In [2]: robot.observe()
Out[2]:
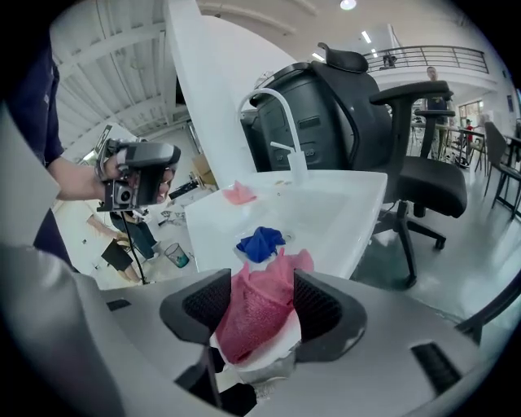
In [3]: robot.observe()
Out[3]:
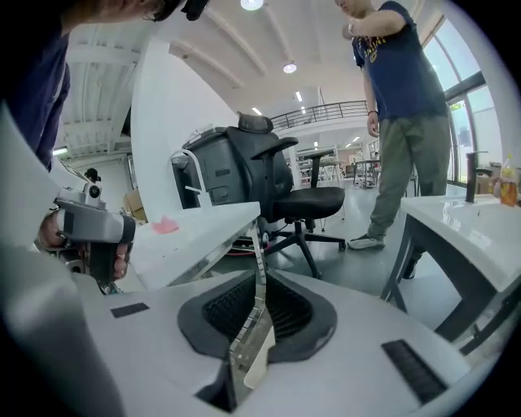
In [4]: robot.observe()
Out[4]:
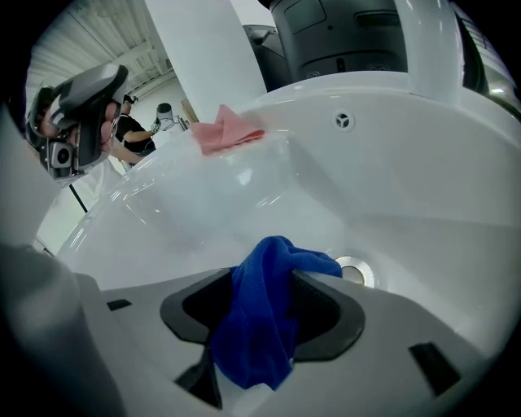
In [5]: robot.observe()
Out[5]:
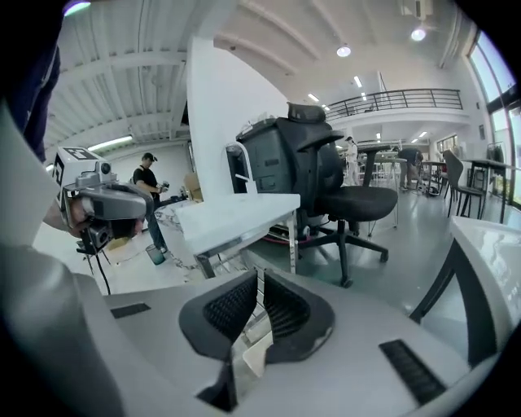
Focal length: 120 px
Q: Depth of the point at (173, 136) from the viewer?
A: approximately 281 centimetres
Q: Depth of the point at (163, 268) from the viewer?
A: approximately 138 centimetres
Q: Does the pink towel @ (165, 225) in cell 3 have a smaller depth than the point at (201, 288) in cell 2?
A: no
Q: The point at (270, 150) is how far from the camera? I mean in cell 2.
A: approximately 82 centimetres
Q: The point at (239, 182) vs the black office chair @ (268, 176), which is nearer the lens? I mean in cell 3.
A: the black office chair @ (268, 176)
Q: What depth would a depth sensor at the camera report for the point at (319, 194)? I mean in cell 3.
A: approximately 65 centimetres
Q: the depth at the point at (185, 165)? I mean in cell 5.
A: approximately 338 centimetres
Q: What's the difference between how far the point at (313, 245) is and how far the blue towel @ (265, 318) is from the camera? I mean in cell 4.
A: approximately 8 centimetres
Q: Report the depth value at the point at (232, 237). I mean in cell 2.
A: approximately 46 centimetres
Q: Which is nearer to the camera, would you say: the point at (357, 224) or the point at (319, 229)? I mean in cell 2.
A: the point at (357, 224)
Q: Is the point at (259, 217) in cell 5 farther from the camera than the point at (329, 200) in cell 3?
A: no
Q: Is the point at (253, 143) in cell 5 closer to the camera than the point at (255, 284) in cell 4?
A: no
